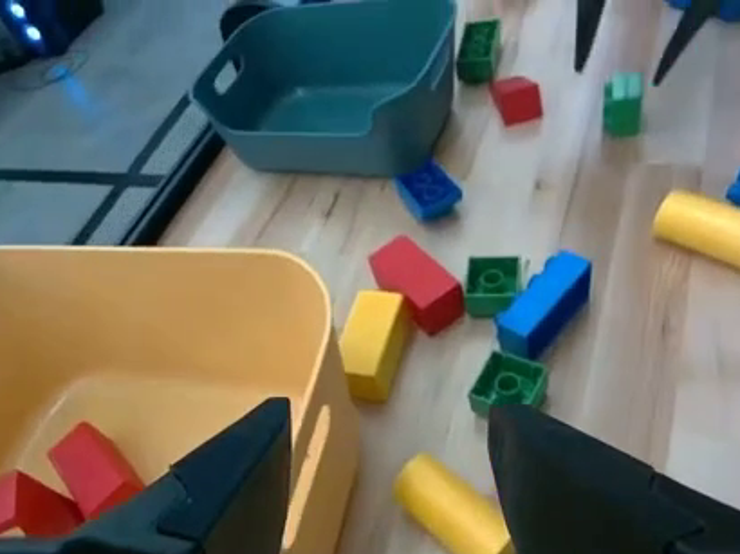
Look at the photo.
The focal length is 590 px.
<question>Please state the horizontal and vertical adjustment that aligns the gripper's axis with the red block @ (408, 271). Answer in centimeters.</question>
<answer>3.5 centimeters to the right, 3.7 centimeters down</answer>
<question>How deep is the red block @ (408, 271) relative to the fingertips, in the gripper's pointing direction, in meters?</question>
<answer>0.267 meters</answer>
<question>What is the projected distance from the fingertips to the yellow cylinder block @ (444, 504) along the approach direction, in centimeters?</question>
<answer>14.0 centimeters</answer>
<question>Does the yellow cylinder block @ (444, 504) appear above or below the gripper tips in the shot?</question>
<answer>below</answer>
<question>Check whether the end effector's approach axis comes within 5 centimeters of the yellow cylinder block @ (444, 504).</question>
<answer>no</answer>
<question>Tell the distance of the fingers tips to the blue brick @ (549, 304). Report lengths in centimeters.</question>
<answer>24.4 centimeters</answer>
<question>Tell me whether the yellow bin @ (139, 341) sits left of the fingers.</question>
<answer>yes</answer>
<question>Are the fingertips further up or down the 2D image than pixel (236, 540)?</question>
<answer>up</answer>
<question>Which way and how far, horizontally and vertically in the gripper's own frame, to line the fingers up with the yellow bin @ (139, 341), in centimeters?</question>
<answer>13.7 centimeters to the left, 8.1 centimeters down</answer>
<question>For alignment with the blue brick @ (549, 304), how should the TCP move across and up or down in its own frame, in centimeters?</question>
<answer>10.8 centimeters to the right, 4.2 centimeters down</answer>
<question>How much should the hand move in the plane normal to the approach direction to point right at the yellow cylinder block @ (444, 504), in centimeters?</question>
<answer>4.2 centimeters to the right, 12.0 centimeters down</answer>
